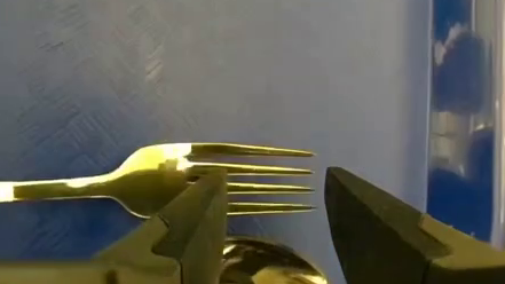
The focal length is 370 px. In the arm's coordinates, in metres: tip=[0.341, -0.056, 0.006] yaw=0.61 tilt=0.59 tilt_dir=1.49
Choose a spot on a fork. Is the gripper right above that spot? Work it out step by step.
Fork: at (162, 168)
Going straight down, the gripper lands at: (253, 179)
Offset right in the image ≈ -0.031 m
Offset up in the image ≈ 0.005 m
Image right, in the arm's axes = (cos(yaw), sin(yaw)) = (cos(0.61), sin(0.61)) = (0.820, 0.573)
Image up, in the arm's axes = (-sin(yaw), cos(yaw)) = (-0.573, 0.820)
Move = offset right · image right + offset up · image up = -0.031 · (0.820, 0.573) + 0.005 · (-0.573, 0.820) = (-0.028, -0.014) m
Target = tip + move = (0.341, -0.056) + (-0.028, -0.014) = (0.313, -0.070) m
Distance to move = √((-0.028)² + (-0.014)²) = 0.031 m
Lined up (within 0.02 m)? 0.031 ≥ 0.02, so no
